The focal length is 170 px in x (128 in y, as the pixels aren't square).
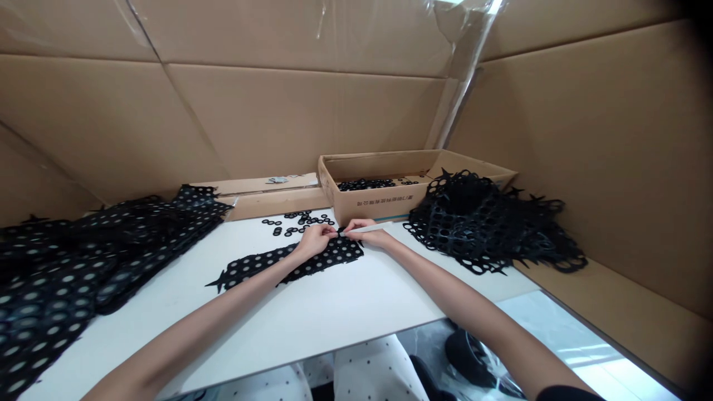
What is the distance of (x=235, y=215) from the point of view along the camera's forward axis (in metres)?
0.518

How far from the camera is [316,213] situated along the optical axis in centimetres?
53.5

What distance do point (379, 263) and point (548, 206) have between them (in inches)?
17.68

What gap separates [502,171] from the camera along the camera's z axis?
0.513 m

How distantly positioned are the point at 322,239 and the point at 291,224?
0.529ft

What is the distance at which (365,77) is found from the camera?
517 mm

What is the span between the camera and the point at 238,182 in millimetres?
728

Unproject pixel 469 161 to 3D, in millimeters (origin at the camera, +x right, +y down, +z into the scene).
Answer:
(403, -170, 588)

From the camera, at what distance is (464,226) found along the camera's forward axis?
39.1 cm

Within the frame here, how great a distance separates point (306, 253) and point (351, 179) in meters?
0.427

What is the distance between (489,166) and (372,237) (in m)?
0.486

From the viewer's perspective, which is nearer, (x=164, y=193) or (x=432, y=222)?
(x=432, y=222)

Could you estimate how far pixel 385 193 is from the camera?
0.396m

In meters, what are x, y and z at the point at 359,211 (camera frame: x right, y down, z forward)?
(0.025, 0.039, 0.418)

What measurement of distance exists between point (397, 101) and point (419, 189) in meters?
0.416

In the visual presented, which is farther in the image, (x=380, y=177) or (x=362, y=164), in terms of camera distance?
(x=380, y=177)

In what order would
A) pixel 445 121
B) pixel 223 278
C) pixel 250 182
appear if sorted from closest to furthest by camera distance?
pixel 223 278 → pixel 445 121 → pixel 250 182

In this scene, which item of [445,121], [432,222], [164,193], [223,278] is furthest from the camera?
[445,121]

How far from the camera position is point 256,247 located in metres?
0.407

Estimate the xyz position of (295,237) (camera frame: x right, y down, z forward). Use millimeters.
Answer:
(-136, 127, 443)

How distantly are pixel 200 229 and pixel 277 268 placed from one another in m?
0.285

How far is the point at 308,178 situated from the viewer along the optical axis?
0.776 meters

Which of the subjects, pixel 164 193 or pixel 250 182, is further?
pixel 250 182
